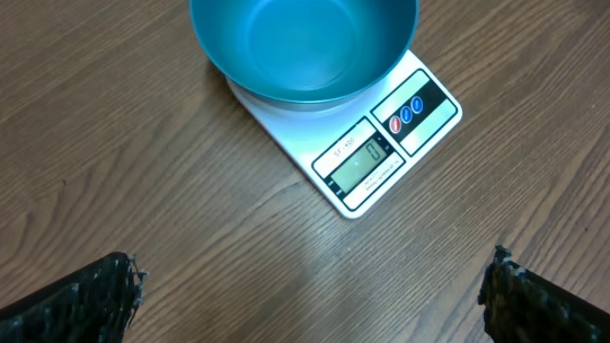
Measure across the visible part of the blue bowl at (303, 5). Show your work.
Actual span ~ 16.1 cm
Edge pixels: (193, 22), (416, 22)
Span in the image = 416 - 193 = 223 px
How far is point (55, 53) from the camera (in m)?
0.35
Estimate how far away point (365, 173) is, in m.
0.32
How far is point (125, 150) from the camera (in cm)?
33.4
